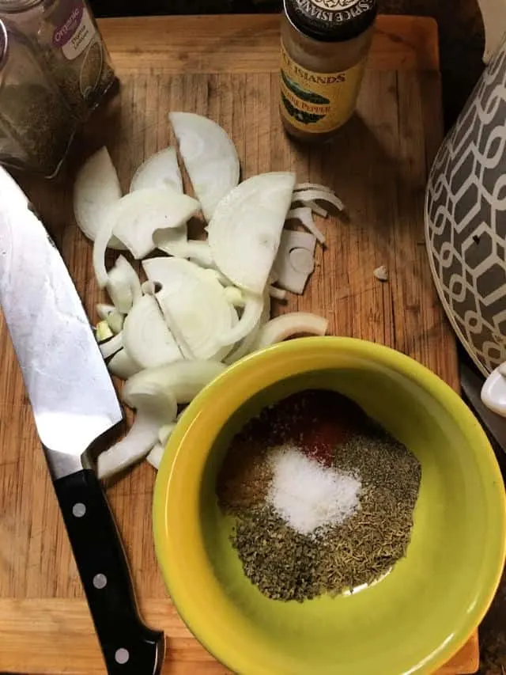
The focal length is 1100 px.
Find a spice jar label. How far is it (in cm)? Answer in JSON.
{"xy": [318, 95], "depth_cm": 58.2}
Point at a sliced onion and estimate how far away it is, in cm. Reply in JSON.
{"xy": [251, 229], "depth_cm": 60.9}
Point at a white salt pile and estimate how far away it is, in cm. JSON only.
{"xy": [311, 491], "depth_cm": 56.5}
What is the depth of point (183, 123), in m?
0.634
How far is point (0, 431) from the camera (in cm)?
60.7
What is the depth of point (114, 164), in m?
0.635
